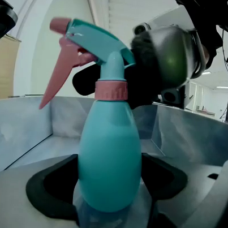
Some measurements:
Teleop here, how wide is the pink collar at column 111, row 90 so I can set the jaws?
0.6 inches.
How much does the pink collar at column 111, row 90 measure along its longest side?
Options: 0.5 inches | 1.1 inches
1.1 inches
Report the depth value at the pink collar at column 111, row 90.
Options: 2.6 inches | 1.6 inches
2.6 inches
